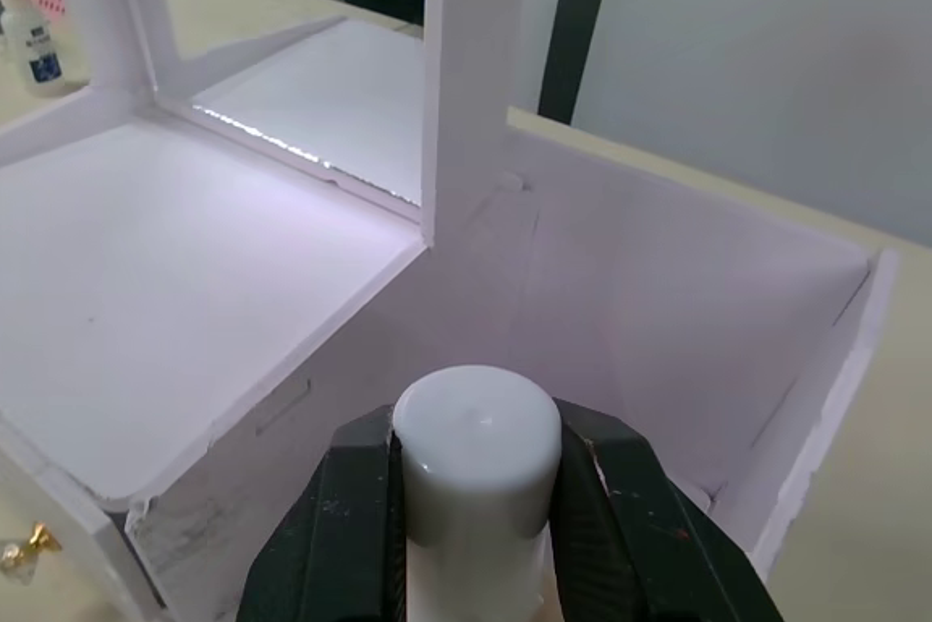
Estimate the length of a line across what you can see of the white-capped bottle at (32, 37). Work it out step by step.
True span ≈ 3.4 cm
Opposite edges: (7, 45), (49, 32)
Span in the image = sqrt((49 - 7)^2 + (45 - 32)^2) = 44 px
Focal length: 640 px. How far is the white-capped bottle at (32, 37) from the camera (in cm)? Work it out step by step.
Distance from the camera = focal length * true span / span in the image = 640 * 3.4 / 44 = 49.5 cm
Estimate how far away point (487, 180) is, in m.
0.189
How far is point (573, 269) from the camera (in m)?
0.245
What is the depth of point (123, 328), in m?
0.164
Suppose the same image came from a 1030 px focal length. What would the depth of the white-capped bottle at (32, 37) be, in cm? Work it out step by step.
Distance from the camera = focal length * true span / span in the image = 1030 * 3.4 / 44 = 79.6 cm
